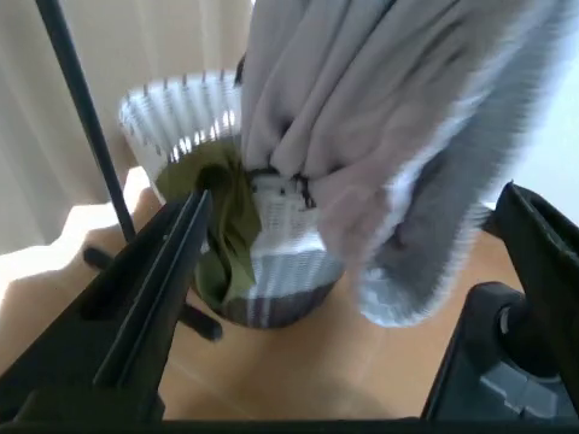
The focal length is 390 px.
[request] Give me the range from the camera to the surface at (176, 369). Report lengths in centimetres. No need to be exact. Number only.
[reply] 80
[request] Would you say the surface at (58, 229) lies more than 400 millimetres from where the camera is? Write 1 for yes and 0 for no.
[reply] 1
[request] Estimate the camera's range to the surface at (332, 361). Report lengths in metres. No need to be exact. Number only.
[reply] 0.85
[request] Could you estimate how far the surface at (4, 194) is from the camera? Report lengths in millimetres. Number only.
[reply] 744
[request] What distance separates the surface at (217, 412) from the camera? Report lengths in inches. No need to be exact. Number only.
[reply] 30
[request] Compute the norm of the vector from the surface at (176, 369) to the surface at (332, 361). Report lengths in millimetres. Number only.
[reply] 324
